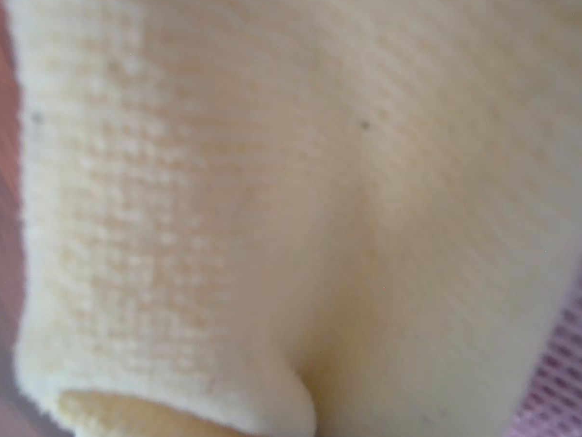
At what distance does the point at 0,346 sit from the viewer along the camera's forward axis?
0.187 m

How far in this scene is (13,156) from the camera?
0.334ft

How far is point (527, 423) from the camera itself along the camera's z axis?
0.072 meters

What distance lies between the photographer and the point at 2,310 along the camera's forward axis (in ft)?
0.527

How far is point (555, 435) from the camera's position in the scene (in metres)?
0.070
